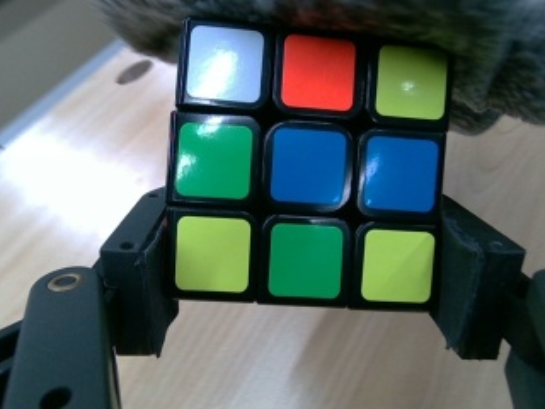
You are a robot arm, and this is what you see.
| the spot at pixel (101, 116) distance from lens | 38.4 cm |
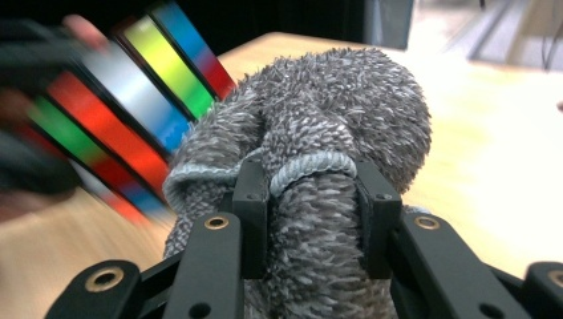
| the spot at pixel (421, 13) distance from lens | 269.1 cm |
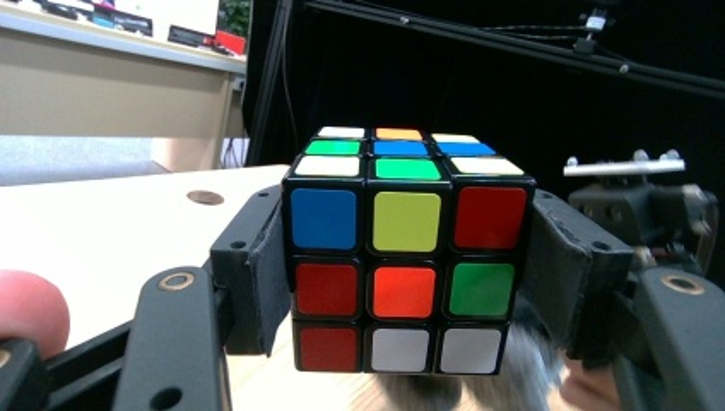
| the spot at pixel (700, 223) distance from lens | 19.2 cm |
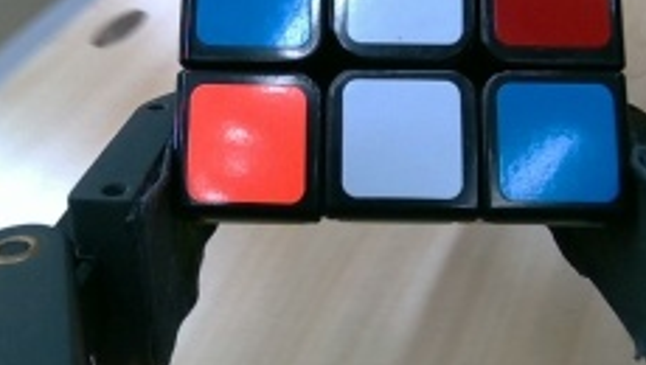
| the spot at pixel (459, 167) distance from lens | 8.2 cm |
